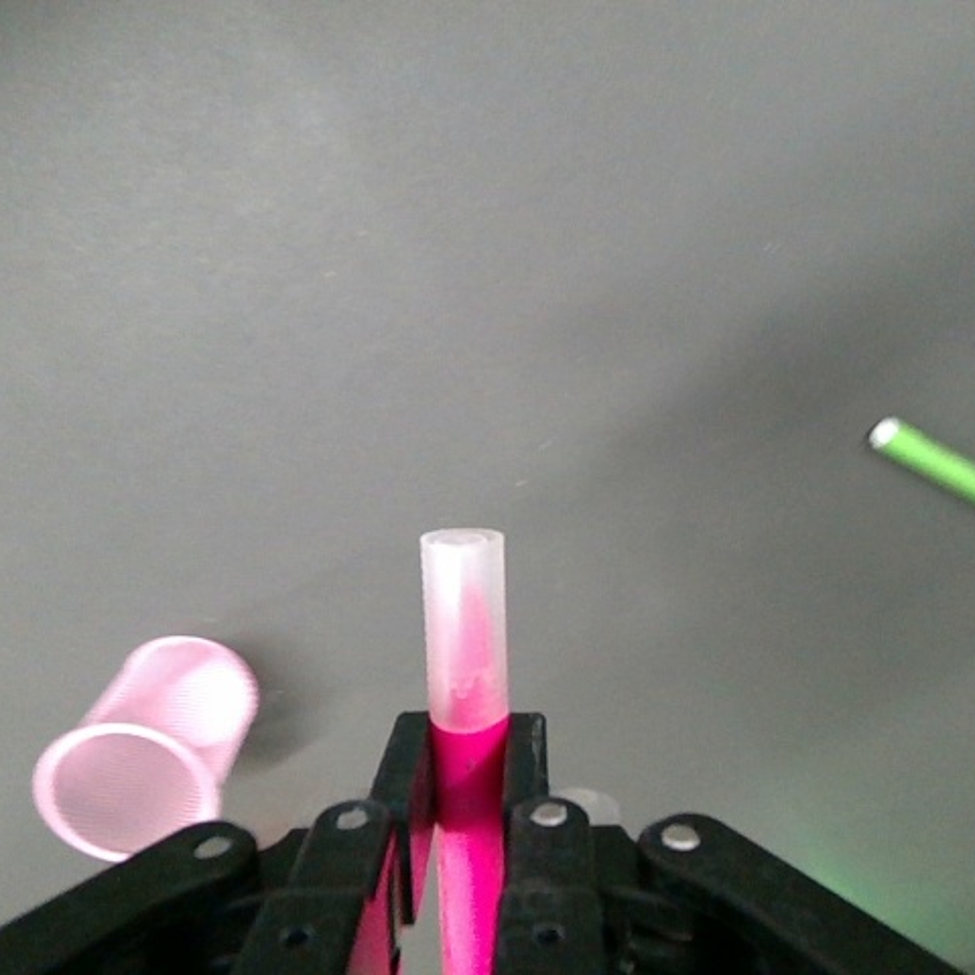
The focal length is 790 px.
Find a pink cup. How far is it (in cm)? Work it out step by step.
Position in the image: (139, 772)
Edge pixels: (97, 701), (219, 808)
Size in the image = sqrt((219 - 97)**2 + (808 - 701)**2) = 162 px
Real size ~ 9.2 cm
Depth = focal length * real size / size in the image = 790 * 9.2 / 162 = 44.9 cm
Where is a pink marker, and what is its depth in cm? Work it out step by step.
Position in the image: (464, 583)
Edge pixels: (436, 753), (505, 751)
Size in the image = sqrt((505 - 436)**2 + (753 - 751)**2) = 69 px
Real size ~ 1.3 cm
Depth = focal length * real size / size in the image = 790 * 1.3 / 69 = 14.9 cm
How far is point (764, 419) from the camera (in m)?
0.456
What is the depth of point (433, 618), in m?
0.143
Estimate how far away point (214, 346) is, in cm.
42.9
